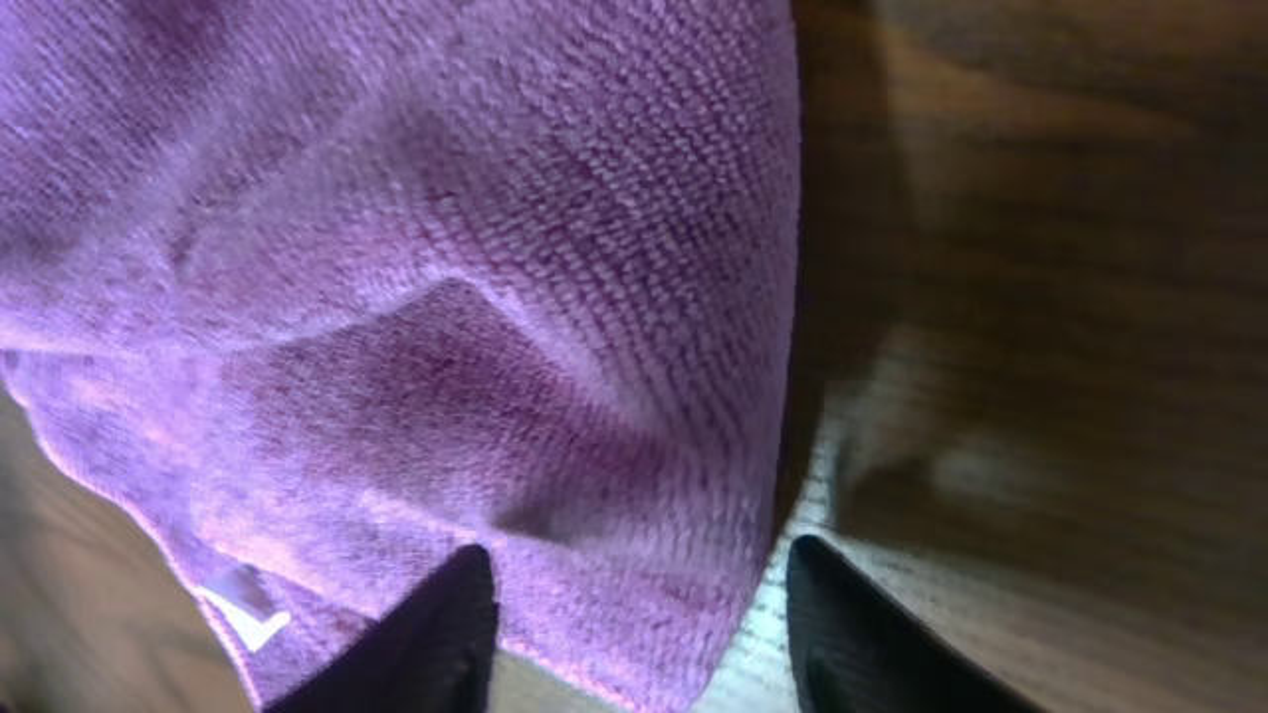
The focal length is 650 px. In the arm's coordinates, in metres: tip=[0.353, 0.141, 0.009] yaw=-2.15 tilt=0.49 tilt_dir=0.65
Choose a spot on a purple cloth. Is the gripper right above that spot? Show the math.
Purple cloth: at (399, 224)
Spot straight below the gripper: (634, 581)
Error right in the image: about -0.027 m
Error up in the image: about 0.053 m
Image right, in the arm's axes = (cos(yaw), sin(yaw)) = (cos(-2.15), sin(-2.15)) = (-0.547, -0.837)
Image up, in the arm's axes = (-sin(yaw), cos(yaw)) = (0.837, -0.547)
Move = error right * image right + error up * image up = -0.027 * (-0.547, -0.837) + 0.053 * (0.837, -0.547) = (0.059, -0.006) m
New position = tip + move = (0.353, 0.141) + (0.059, -0.006) = (0.412, 0.135) m
Length of the move = sqrt(0.059^2 + (-0.006)^2) = 0.059 m
Lined up (within 0.02 m)? 0.059 >= 0.02, so no
